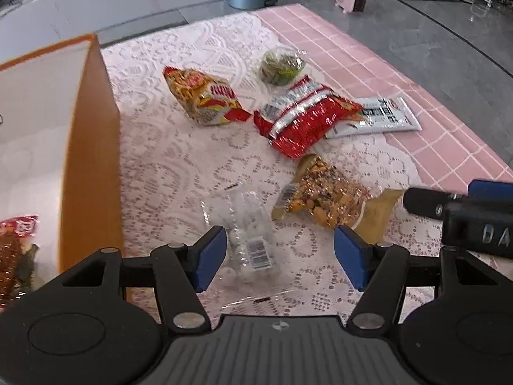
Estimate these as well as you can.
1. If this photo were rotated 90 degrees counterclockwise, would the green pack end up above or below the white packet near 381,119? Format: JSON
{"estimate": "below"}
2. Is the green pack's pixel column index in the image higher than the white packet near 381,119's? Format: JSON
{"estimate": "no"}
